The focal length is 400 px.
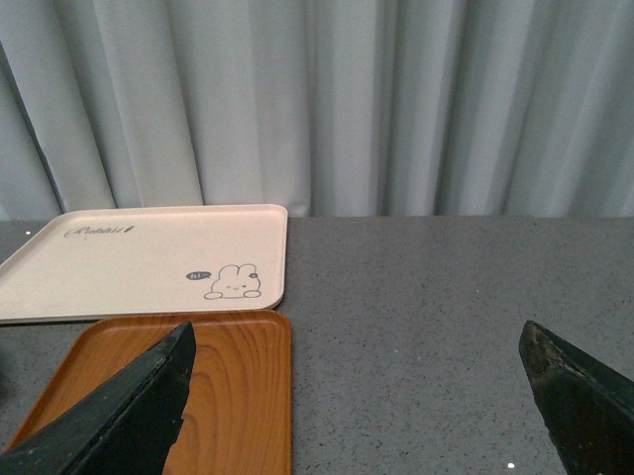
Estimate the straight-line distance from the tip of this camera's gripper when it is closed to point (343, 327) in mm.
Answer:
341

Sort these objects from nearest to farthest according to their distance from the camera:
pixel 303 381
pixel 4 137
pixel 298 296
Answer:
pixel 303 381 → pixel 298 296 → pixel 4 137

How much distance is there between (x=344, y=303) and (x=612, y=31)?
497 millimetres

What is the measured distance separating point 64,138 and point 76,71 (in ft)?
0.309

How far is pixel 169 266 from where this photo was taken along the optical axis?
1.764ft

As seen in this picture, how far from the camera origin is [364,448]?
0.315m

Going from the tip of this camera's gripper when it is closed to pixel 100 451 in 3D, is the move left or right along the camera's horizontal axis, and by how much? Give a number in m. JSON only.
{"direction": "left", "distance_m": 0.043}

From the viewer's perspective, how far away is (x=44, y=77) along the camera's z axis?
51.6cm

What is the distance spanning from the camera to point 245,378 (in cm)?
37.2

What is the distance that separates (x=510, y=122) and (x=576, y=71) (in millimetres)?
105

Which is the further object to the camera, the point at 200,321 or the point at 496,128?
the point at 496,128

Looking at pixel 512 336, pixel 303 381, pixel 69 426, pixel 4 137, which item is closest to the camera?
pixel 69 426

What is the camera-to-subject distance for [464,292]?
482mm

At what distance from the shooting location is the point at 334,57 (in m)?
0.540

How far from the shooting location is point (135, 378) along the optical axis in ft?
0.251

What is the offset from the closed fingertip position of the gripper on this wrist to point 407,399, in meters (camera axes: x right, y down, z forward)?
(0.073, 0.120, 0.254)

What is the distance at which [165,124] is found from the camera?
567 mm

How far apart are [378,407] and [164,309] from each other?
26.8cm

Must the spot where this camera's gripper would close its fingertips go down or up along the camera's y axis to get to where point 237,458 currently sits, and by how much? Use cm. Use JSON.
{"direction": "down", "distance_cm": 14.7}

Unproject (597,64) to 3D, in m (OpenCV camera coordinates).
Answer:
(0.382, -0.242, 0.532)

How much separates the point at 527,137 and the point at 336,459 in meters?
0.553

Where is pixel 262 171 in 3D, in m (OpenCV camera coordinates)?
(-0.088, -0.111, 0.624)

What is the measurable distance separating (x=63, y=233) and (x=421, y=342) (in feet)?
1.847

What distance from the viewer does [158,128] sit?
568 mm

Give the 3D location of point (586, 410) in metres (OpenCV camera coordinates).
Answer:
(0.054, 0.034, 0.078)

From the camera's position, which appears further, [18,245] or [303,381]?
[18,245]

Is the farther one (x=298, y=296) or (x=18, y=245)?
(x=18, y=245)
